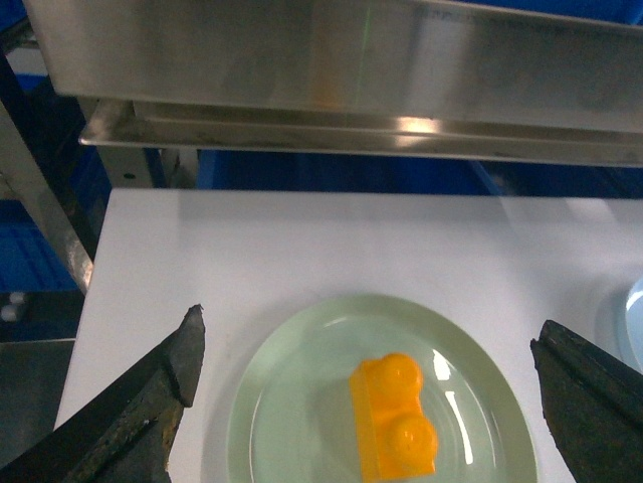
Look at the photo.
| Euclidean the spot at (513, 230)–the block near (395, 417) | 9.5 inches |
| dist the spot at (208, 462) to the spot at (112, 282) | 5.5 inches |
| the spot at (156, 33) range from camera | 8.1 inches |
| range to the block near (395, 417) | 8.1 inches |
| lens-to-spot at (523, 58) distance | 9.6 inches |
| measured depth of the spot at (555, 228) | 15.2 inches |
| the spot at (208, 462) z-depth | 8.9 inches |
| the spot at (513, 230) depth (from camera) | 14.8 inches |
